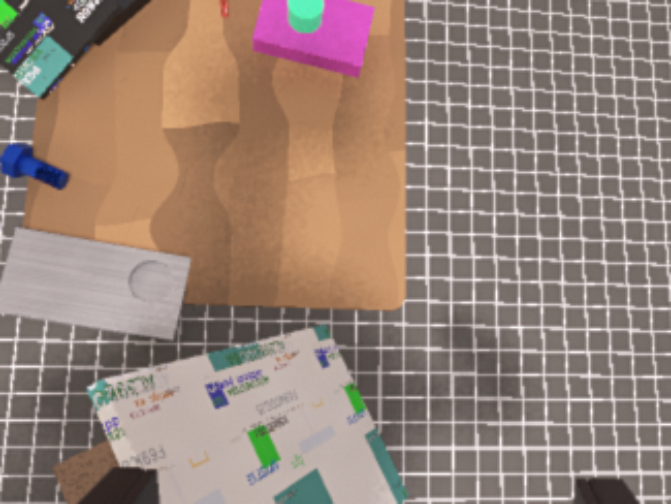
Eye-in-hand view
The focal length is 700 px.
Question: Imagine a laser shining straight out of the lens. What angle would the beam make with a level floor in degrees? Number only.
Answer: 75

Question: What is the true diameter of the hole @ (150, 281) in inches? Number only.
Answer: 1.0

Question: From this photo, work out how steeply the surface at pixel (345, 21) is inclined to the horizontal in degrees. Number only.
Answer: 0

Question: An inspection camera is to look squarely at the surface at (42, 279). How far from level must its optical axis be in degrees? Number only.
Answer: 90

